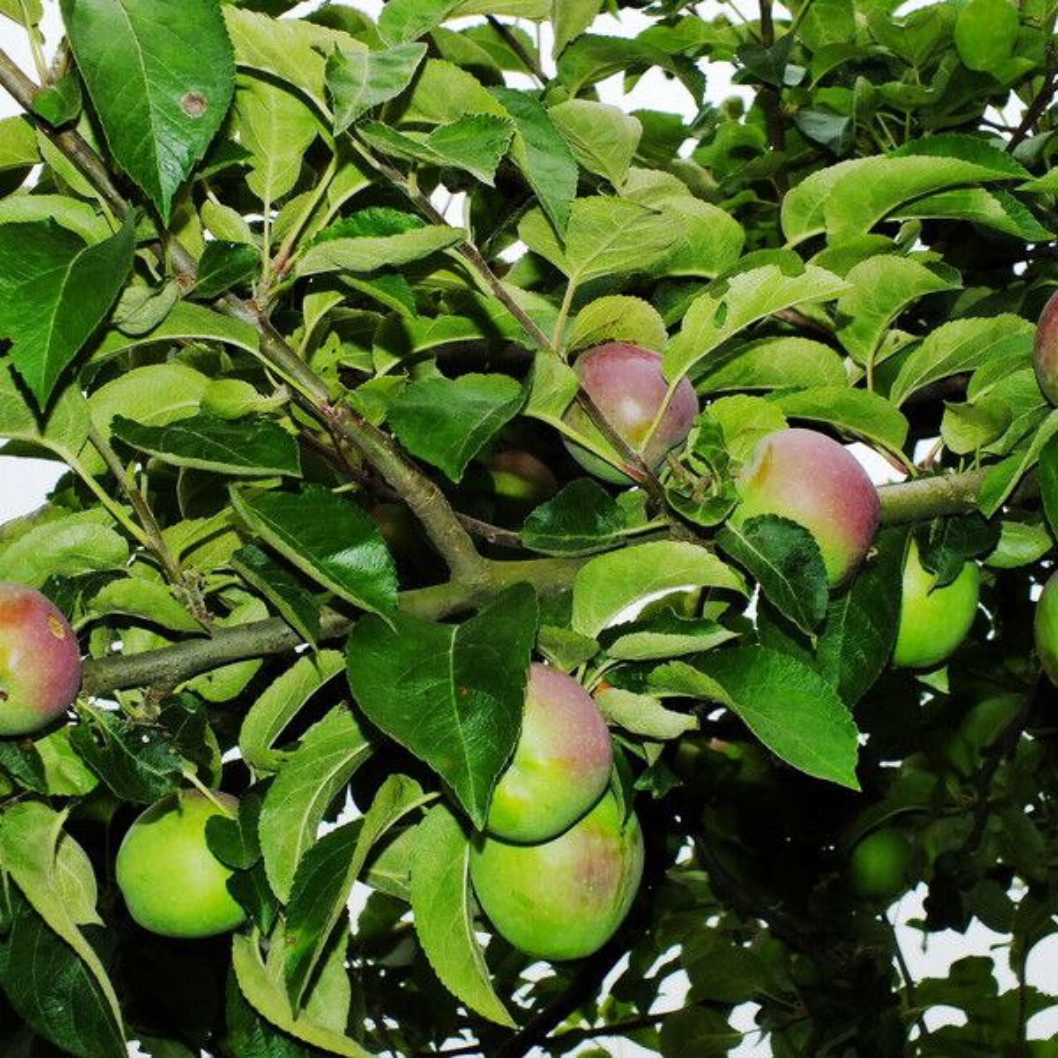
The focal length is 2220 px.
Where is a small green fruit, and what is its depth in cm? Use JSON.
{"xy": [563, 884], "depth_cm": 84.1}
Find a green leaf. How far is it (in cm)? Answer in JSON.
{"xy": [450, 688], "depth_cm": 74.5}
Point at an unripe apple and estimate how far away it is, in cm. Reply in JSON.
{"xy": [552, 760], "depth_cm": 79.1}
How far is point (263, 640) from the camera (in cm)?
84.7
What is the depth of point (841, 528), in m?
0.84
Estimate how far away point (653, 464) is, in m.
0.85
